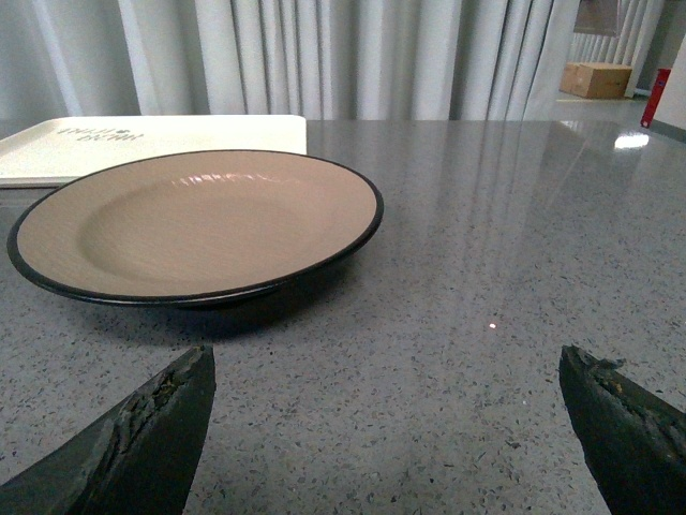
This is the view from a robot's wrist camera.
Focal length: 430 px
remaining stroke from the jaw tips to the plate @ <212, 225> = 20.8 cm.
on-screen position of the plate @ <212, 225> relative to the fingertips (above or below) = Above.
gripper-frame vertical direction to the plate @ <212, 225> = Down.
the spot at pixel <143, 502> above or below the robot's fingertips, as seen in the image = Below.
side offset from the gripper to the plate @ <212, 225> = Left by 10.4 cm.
